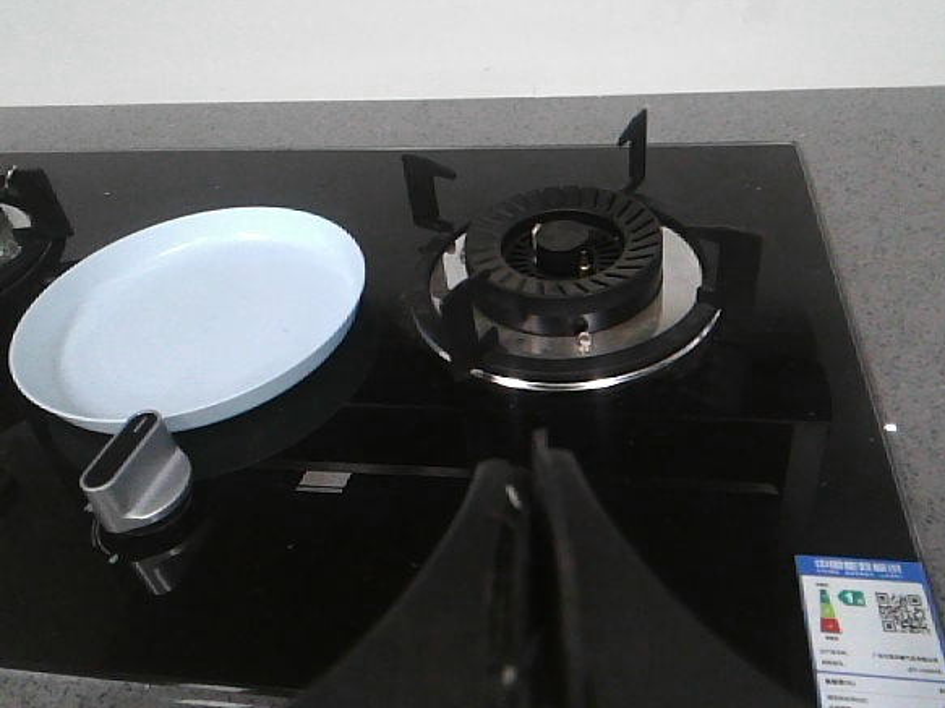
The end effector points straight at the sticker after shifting 12cm to the right and 13cm down.
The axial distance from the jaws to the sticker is 12cm.
